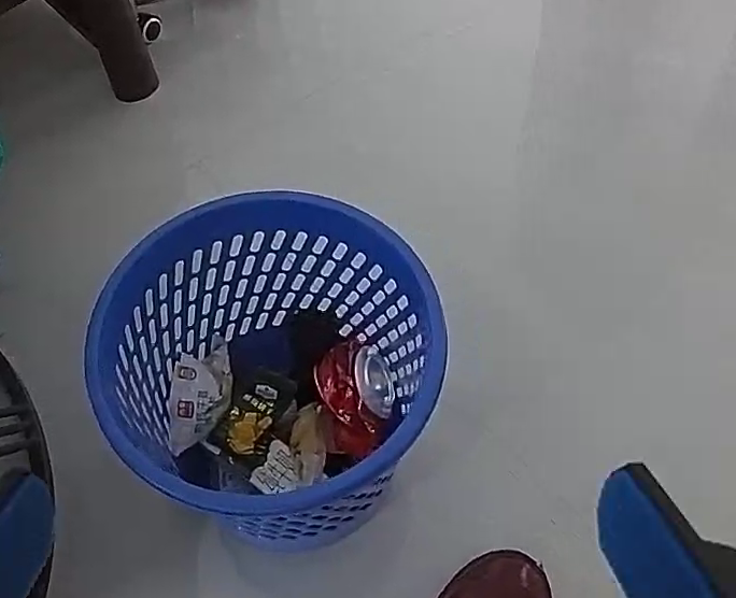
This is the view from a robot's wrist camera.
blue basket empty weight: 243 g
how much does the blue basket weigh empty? 243 g
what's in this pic A blue perforated plastic basket holding crumpled wrappers and a crushed red item, with blue gripper tips at the lower edges of the view.
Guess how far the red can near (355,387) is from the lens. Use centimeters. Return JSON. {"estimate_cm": 57.7}
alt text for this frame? Blue basket with trash inside
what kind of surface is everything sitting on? It's a smooth, light grey floor.
